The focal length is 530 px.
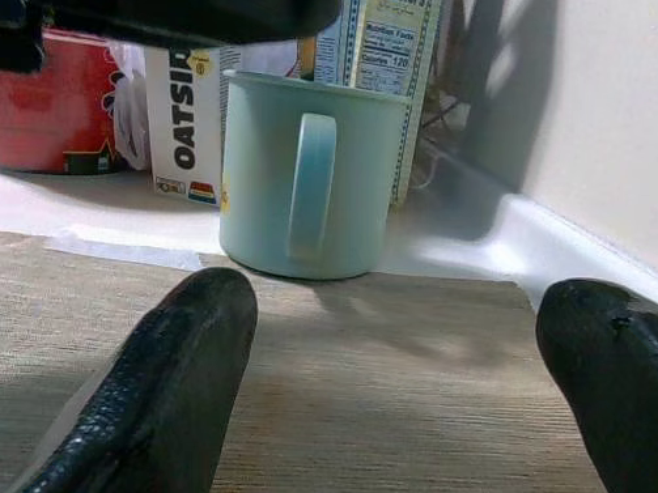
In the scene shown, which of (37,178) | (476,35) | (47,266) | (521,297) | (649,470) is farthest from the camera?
(476,35)

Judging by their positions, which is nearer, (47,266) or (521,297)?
(47,266)

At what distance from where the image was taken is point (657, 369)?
65 mm

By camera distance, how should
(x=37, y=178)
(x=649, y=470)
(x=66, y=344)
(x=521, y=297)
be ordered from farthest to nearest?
(x=37, y=178) > (x=521, y=297) > (x=66, y=344) > (x=649, y=470)

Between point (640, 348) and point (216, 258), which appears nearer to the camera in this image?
point (640, 348)

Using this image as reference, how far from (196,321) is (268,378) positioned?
8.0 cm

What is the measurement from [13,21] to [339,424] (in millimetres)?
115

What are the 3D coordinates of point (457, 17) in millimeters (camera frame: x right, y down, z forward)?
(111, -198, 455)

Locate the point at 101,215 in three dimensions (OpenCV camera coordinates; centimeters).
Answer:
(-11.2, -1.5, 26.6)

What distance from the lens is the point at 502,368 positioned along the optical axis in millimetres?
170

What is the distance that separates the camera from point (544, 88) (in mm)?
290

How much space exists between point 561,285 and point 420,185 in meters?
0.356

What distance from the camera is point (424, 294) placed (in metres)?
0.221

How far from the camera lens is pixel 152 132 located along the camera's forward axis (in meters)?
0.307

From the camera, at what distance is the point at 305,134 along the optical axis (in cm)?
18.4

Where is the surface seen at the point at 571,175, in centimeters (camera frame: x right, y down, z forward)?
(11.9, -3.5, 25.3)

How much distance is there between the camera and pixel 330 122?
18.8 centimetres

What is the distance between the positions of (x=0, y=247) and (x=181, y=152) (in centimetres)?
11.9

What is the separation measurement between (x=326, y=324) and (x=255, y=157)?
0.238ft

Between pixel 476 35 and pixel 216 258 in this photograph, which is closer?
pixel 216 258

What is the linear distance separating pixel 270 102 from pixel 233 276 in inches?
4.78

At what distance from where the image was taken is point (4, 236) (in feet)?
0.725

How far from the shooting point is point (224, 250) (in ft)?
0.773
